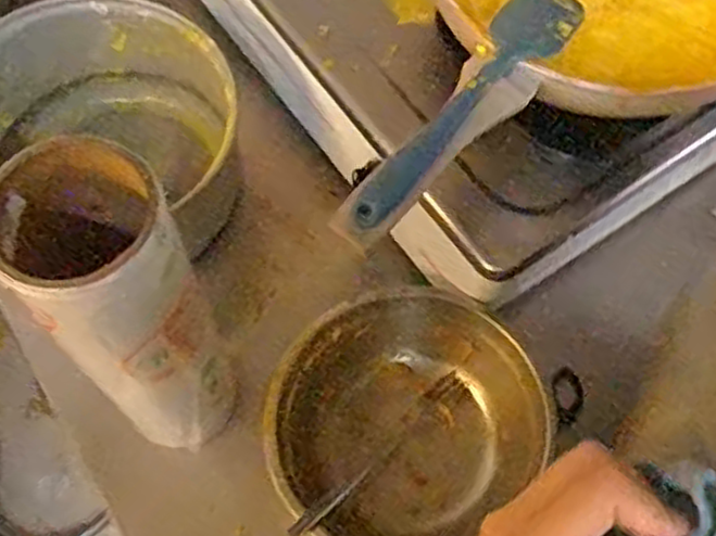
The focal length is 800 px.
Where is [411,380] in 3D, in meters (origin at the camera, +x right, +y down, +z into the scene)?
(0.044, 0.093, 0.659)

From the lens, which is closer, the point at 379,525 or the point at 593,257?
the point at 379,525

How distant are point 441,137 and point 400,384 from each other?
23.9cm

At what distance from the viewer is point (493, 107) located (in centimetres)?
51.6

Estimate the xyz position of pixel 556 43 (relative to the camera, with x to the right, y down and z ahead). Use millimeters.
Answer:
(136, -153, 542)

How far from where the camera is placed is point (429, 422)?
0.67m

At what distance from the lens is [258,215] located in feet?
2.34

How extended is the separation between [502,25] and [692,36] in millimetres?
179

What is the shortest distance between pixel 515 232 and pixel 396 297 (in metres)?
0.11

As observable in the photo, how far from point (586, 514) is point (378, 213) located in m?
0.23

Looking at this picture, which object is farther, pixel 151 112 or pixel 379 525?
pixel 151 112

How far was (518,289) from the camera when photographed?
2.158ft

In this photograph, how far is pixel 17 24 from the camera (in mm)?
639

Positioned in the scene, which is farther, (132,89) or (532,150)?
(132,89)

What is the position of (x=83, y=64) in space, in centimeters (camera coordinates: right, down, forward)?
(-23.4, -17.4, 69.9)

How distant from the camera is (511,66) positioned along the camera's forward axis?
1.738 ft

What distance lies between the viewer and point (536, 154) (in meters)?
0.61

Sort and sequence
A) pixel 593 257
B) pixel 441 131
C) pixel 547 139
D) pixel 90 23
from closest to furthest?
1. pixel 441 131
2. pixel 547 139
3. pixel 90 23
4. pixel 593 257

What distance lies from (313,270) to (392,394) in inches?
5.61

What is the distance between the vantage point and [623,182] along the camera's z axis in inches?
24.71

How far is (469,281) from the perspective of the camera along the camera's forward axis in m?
0.65

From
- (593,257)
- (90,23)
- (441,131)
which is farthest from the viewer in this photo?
(593,257)

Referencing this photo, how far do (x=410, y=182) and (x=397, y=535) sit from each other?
0.34m
